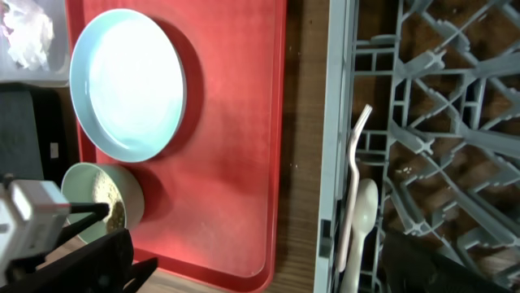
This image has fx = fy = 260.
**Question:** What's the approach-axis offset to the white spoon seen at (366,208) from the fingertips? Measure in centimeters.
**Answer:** 11.7 centimeters

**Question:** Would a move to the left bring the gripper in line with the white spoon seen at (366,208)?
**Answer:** No

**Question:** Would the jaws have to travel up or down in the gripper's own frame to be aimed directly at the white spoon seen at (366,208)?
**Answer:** Down

